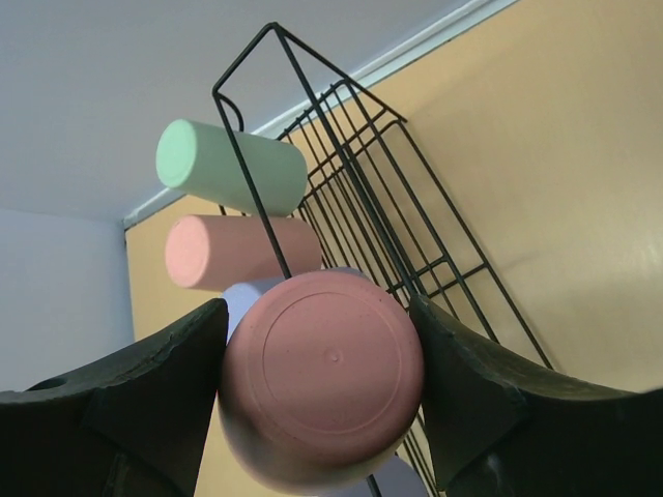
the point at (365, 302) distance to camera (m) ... 0.119
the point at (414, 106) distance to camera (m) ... 0.513
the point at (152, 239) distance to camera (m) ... 0.850
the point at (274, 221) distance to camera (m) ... 0.392
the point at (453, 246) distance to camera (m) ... 0.473
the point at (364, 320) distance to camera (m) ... 0.116
